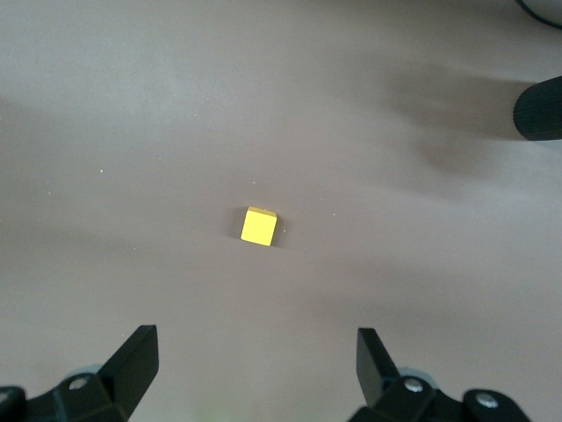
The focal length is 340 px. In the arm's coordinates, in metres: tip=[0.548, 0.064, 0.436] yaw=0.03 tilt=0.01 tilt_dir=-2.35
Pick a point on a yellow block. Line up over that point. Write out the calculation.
Yellow block: at (260, 221)
Spot straight below the gripper: (276, 218)
Error right in the picture ≈ -0.027 m
Error up in the picture ≈ -0.005 m
Picture right, in the arm's axes = (cos(yaw), sin(yaw)) = (cos(0.03), sin(0.03)) = (1.000, 0.030)
Picture up, in the arm's axes = (-sin(yaw), cos(yaw)) = (-0.030, 1.000)
Move = error right × picture right + error up × picture up = -0.027 × (1.000, 0.030) + (-0.005) × (-0.030, 1.000) = (-0.027, -0.006) m
Goal = tip + move = (0.548, 0.064) + (-0.027, -0.006) = (0.521, 0.058) m
Distance to move = √((-0.027)² + (-0.006)²) = 0.028 m
Already lined up (within 0.02 m)? 0.028 ≥ 0.02, so no
